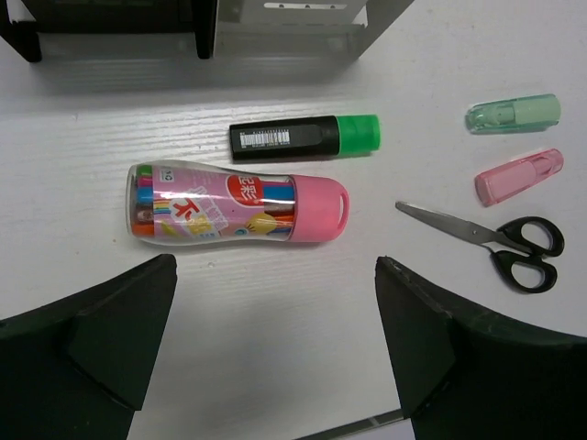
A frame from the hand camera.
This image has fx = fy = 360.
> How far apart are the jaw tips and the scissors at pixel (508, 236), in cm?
23.4 centimeters
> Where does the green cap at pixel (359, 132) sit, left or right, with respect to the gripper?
right
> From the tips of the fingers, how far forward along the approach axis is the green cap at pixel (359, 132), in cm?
12.5 centimeters
